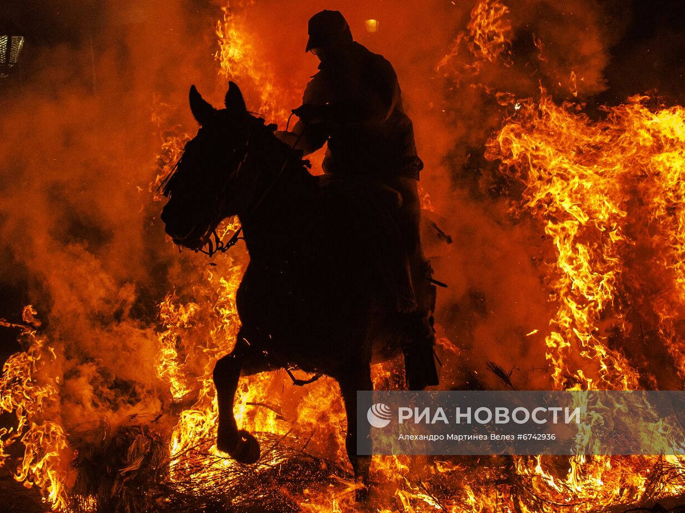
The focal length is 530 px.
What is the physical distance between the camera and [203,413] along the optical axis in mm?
5755

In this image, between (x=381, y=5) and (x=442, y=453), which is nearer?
(x=442, y=453)

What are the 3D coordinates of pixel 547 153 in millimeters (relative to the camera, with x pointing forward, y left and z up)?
(7314, -2880, 1449)

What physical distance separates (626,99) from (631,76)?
53 centimetres

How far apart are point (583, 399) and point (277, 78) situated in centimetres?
628

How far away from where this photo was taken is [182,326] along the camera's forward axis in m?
7.74

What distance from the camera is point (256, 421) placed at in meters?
5.89

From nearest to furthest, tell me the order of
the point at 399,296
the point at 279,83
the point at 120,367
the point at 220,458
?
the point at 399,296 < the point at 220,458 < the point at 120,367 < the point at 279,83

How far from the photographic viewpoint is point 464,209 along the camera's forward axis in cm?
836

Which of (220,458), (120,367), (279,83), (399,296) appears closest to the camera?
(399,296)

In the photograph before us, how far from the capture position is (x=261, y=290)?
397cm

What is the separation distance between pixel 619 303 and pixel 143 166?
7644 millimetres

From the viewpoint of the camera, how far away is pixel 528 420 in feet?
19.5

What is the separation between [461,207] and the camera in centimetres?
839

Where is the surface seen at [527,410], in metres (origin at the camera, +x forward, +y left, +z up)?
(6.04, -2.15, -1.79)

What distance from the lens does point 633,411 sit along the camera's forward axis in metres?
5.89

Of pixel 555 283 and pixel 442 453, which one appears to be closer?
pixel 442 453

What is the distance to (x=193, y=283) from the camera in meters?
9.28

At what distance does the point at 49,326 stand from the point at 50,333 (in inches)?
5.0

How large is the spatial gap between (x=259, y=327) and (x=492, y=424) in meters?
3.35

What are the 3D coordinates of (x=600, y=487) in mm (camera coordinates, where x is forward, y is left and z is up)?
(4799, -2386, -2145)

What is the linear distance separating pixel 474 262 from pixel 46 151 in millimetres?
6680

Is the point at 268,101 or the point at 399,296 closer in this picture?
the point at 399,296
